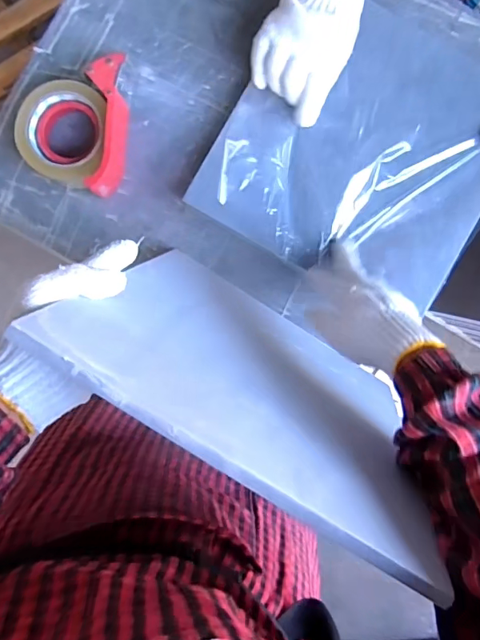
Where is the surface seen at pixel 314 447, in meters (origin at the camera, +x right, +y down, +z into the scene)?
(0.054, 0.091, 0.340)

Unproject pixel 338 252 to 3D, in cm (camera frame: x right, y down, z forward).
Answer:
(10.9, -7.5, 51.1)

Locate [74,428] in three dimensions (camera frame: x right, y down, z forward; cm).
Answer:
(-17.3, 11.4, 51.8)

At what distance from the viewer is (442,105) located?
1.705 feet

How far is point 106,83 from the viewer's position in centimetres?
49.9

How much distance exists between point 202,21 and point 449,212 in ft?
1.205

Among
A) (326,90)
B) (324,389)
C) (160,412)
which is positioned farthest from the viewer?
(326,90)

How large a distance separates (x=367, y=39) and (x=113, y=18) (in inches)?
11.72

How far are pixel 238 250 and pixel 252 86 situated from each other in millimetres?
182

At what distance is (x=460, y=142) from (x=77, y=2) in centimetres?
47.4

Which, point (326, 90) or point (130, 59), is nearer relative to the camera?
point (326, 90)

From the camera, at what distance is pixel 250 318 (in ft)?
1.609

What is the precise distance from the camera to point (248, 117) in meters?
0.509

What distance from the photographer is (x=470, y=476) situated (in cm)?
31.4

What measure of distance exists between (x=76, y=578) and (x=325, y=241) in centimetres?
39.6

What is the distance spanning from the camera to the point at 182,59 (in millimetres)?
553

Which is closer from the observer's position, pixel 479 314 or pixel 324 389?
pixel 324 389

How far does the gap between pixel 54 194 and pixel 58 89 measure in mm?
115

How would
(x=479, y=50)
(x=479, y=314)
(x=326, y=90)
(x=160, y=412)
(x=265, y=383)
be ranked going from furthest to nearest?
(x=479, y=314) → (x=479, y=50) → (x=326, y=90) → (x=265, y=383) → (x=160, y=412)

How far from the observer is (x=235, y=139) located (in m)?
0.508

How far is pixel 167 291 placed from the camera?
0.425 meters

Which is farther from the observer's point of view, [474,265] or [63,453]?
[474,265]

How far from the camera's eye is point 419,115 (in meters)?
0.520
